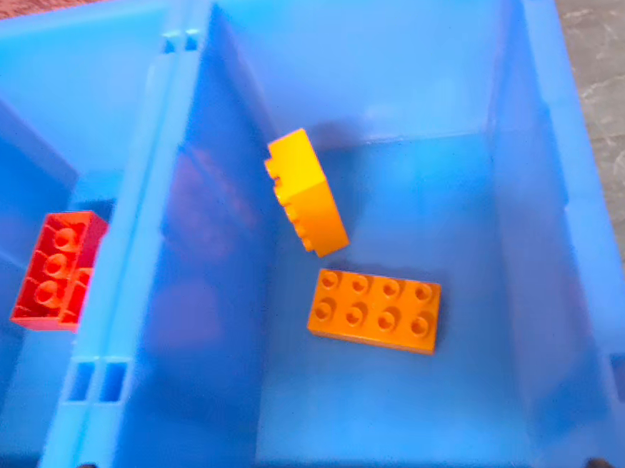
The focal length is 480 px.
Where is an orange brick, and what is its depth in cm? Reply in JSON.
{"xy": [366, 308], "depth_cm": 23.8}
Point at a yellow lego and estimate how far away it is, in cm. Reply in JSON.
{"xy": [295, 168], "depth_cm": 22.3}
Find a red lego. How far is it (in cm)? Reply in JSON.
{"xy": [48, 308], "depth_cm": 27.3}
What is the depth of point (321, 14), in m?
0.226
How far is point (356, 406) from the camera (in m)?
0.230
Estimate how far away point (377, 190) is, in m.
0.283
